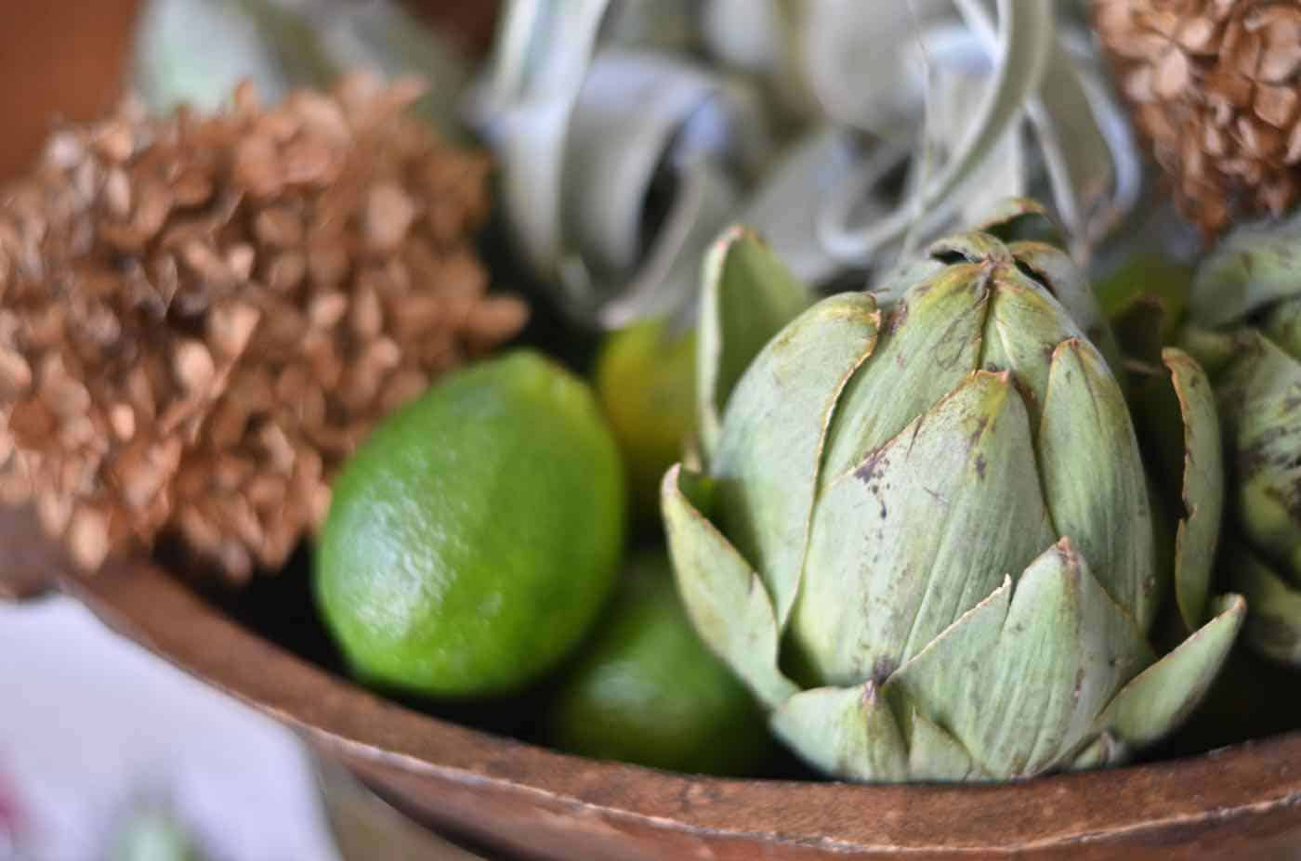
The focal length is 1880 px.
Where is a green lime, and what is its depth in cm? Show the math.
Location: (475, 531)
Endpoints: (379, 682), (571, 374)
Span in the image = sqrt((571 - 379)**2 + (682 - 374)**2) = 363 px
Actual span ~ 6.6 cm
Distance = focal length * actual span / span in the image = 1880 * 6.6 / 363 = 34.2 cm
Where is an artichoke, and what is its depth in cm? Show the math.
Location: (942, 516)
Endpoints: (708, 282), (1161, 735)
Span in the image = sqrt((1161 - 708)**2 + (735 - 282)**2) = 641 px
Actual span ~ 10.0 cm
Distance = focal length * actual span / span in the image = 1880 * 10.0 / 641 = 29.3 cm
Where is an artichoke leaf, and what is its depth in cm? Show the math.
Location: (786, 436)
Endpoints: (778, 626), (828, 298)
Span in the image = sqrt((828 - 778)**2 + (626 - 298)**2) = 332 px
Actual span ~ 5.4 cm
Distance = focal length * actual span / span in the image = 1880 * 5.4 / 332 = 30.6 cm
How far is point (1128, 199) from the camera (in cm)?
38.7
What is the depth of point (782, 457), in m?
0.31
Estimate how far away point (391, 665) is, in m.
0.34
